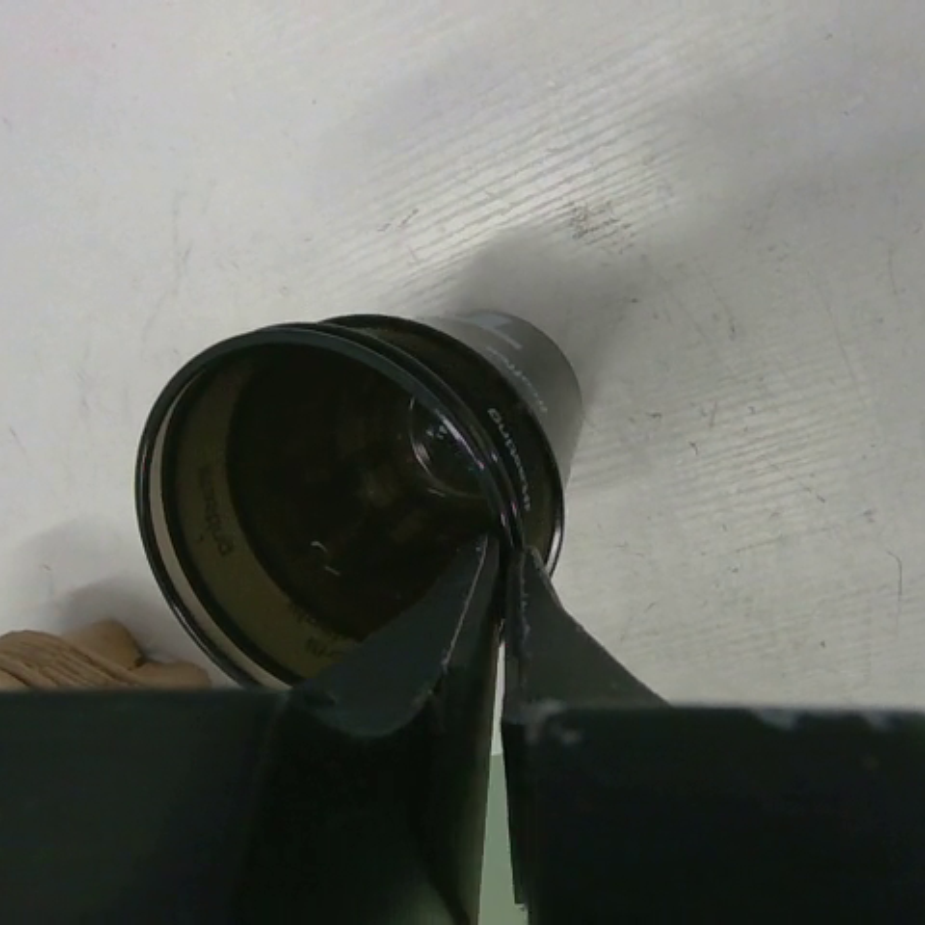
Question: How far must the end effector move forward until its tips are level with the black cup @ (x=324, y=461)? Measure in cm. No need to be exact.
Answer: Roughly 5 cm.

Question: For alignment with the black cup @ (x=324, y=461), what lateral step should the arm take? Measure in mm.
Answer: 51 mm to the left, more or less.

